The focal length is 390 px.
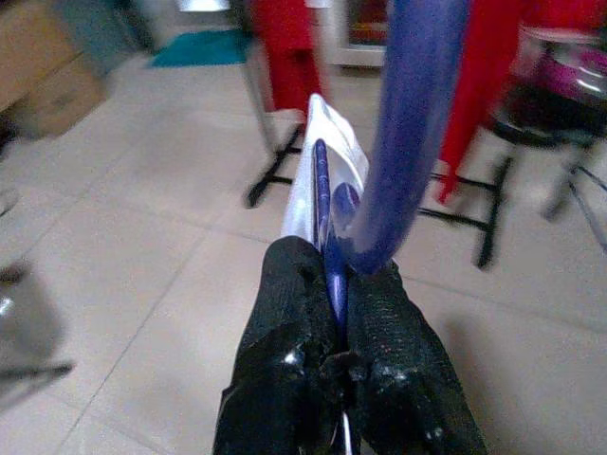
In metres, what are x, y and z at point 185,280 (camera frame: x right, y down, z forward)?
(-0.308, 0.150, 1.003)

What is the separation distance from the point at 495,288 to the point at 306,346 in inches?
35.75

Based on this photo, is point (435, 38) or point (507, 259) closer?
point (435, 38)

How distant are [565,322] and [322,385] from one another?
937mm

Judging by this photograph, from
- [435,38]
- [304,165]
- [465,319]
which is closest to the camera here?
[435,38]

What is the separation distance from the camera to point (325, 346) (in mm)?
63

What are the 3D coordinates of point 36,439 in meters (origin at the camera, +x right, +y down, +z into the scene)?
(-0.579, 0.472, 0.836)

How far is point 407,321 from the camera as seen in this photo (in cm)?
6.3

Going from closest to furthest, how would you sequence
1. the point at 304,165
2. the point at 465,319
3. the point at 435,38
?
the point at 435,38
the point at 304,165
the point at 465,319

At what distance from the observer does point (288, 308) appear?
0.066 m

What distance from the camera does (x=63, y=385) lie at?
906 mm

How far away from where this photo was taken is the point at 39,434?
0.841m

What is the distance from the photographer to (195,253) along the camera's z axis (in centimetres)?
104.8

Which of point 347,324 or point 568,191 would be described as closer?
point 347,324

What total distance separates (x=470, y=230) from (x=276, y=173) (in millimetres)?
573

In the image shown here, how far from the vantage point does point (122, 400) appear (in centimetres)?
84.7

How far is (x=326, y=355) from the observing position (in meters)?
0.062

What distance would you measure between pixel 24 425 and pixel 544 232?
50.11 inches

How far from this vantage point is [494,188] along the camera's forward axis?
990mm

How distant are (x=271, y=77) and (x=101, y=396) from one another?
2.703 ft

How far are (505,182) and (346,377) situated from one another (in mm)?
1091

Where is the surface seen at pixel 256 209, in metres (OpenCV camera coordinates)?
(-0.133, -0.040, 1.101)
